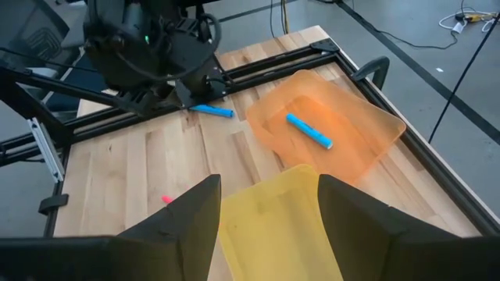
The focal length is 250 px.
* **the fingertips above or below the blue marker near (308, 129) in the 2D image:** Below
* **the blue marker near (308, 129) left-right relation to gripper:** Right
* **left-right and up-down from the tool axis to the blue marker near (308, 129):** Right by 0.116 m / down by 0.108 m
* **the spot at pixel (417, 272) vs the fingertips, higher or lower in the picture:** Lower
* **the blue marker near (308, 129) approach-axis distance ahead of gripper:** 0.412 m
